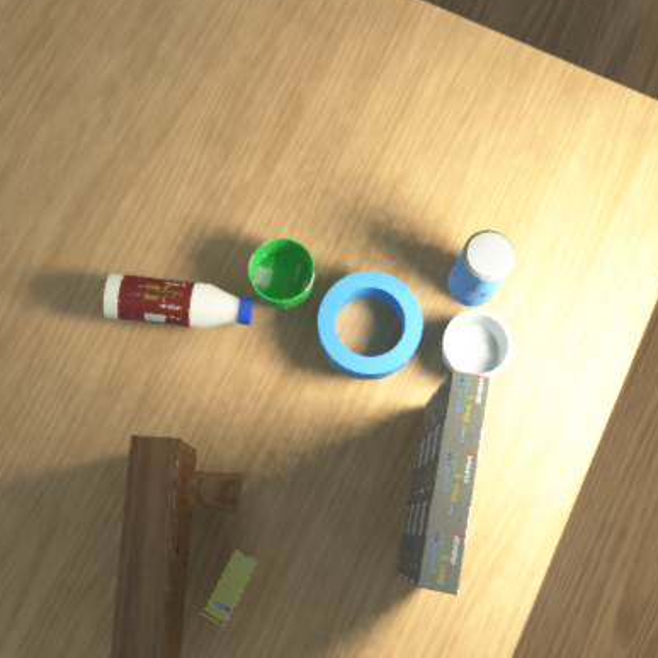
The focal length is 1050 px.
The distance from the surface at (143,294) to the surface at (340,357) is 222 mm.
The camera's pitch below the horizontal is 79°.
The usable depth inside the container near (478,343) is 44 mm.
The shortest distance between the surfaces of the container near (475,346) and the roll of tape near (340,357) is 25 mm.
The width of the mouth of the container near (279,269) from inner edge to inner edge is 68 mm.
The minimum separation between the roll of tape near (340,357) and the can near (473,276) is 45 mm.
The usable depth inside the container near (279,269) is 44 mm.
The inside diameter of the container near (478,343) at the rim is 65 mm.
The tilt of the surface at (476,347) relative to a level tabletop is 0°.
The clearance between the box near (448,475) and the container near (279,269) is 173 mm.
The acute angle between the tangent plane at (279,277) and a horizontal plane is 0°.
